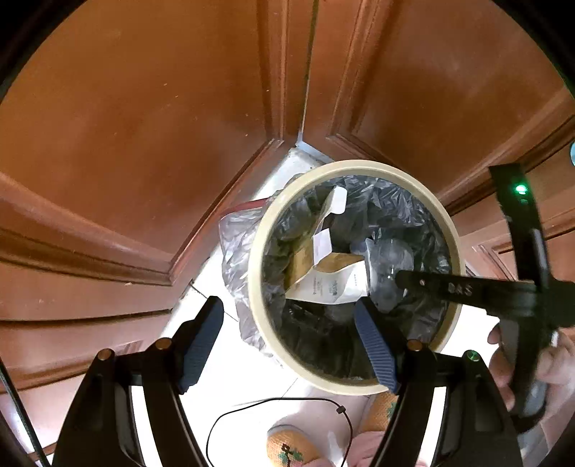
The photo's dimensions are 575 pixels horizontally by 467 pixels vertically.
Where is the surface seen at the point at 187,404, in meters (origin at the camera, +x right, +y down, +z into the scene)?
(-0.217, 0.355, 0.358)

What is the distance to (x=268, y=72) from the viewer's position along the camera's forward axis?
0.662ft

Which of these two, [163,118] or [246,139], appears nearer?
[163,118]

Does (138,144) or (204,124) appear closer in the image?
(138,144)

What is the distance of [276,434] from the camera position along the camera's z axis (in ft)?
1.081

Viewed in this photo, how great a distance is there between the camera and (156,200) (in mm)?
193

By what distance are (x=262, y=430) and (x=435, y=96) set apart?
64.9 centimetres

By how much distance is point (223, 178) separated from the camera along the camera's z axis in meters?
0.295

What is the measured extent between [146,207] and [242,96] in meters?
0.155

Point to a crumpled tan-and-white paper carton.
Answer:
(323, 276)

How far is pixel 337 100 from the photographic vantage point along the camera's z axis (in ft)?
0.944

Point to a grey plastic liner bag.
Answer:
(233,237)

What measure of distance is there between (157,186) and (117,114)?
94 mm

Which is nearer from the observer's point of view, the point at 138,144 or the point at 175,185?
the point at 138,144

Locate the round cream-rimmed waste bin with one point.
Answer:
[359,166]

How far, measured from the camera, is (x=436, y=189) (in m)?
0.301

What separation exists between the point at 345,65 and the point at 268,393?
0.574m

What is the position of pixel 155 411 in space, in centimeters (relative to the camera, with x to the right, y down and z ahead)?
(-3.7, 4.7, 4.0)

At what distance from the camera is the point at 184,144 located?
0.180 m

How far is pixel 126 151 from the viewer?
0.123 m

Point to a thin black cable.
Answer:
(287,398)
